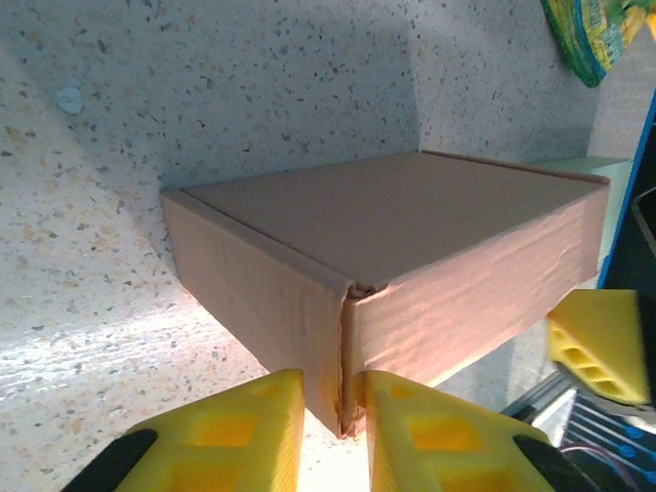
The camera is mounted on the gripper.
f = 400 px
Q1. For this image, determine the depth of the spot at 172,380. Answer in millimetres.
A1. 174 mm

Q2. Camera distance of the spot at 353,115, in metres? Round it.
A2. 0.20 m

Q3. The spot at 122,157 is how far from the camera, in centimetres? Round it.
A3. 14 cm

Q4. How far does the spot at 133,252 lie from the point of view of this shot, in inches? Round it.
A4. 6 in

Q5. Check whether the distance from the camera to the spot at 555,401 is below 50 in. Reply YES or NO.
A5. YES

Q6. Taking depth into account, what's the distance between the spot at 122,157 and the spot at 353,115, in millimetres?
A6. 109 mm

